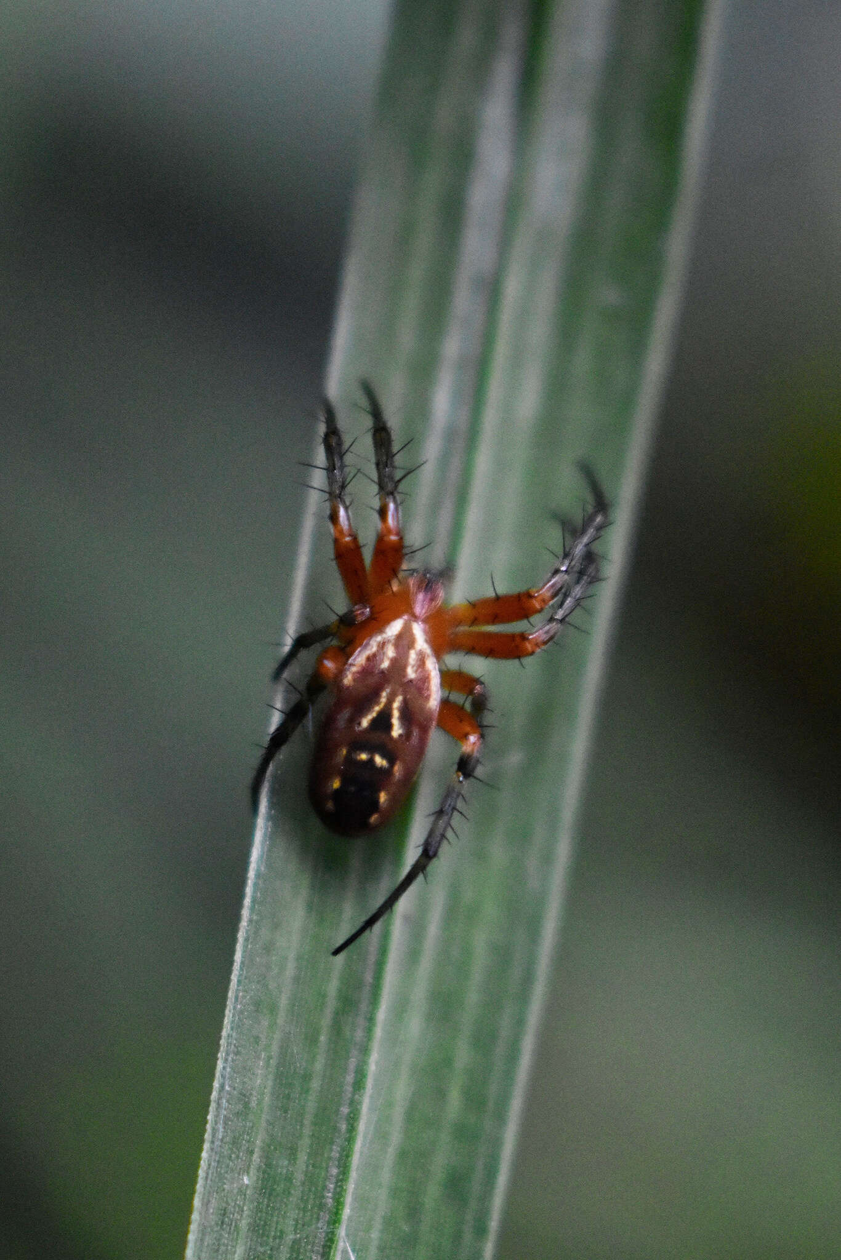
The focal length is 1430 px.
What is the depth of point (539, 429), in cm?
3.6
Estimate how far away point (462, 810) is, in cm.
3.8
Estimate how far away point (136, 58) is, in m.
0.048
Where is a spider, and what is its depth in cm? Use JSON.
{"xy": [407, 663], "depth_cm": 4.1}
